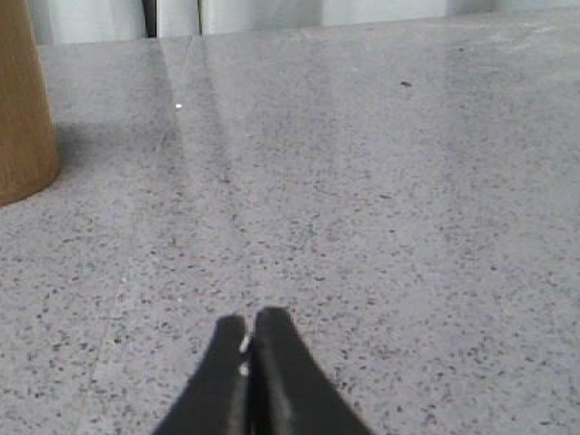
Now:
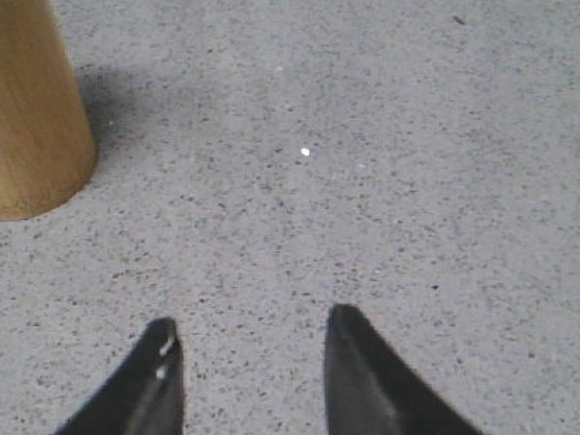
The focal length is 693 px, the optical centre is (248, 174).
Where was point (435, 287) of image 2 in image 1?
[391, 232]
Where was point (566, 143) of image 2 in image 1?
[512, 142]
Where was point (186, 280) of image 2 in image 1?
[139, 240]
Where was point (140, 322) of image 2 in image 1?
[86, 270]
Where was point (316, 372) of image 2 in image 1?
[269, 292]
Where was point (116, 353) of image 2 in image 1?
[57, 292]
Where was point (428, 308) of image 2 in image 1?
[385, 245]
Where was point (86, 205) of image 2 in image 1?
[43, 200]
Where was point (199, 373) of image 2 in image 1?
[144, 300]
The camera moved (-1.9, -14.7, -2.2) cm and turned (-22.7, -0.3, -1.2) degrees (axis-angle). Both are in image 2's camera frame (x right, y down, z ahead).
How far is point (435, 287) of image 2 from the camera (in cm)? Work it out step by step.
In image 1: (391, 232)
Lens distortion: small
Without the rotation = (391, 232) rotated by (22.7, 0.3, 1.2) degrees = (403, -47)
Shift in y = -47 - 287 = -334 px
Pixels from centre = -47 - 174 = -221 px
Depth = (focal length * move down - pixels from centre * move ahead) / shift = (693 * (-14.7) - (-221) * (-2.2)) / (-334) = (-10187.1 - 486.2) / (-334) = -10673.3 / (-334) = 32.0 cm
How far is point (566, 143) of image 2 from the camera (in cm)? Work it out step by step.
In image 1: (512, 142)
Lens distortion: small
Without the rotation = (512, 142) rotated by (22.7, 0.3, 1.2) degrees = (548, -148)
Shift in y = -148 - 143 = -291 px
Pixels from centre = -148 - 174 = -322 px
Depth = (focal length * move down - pixels from centre * move ahead) / shift = (693 * (-14.7) - (-322) * (-2.2)) / (-291) = (-10187.1 - 708.4) / (-291) = -10895.5 / (-291) = 37.4 cm
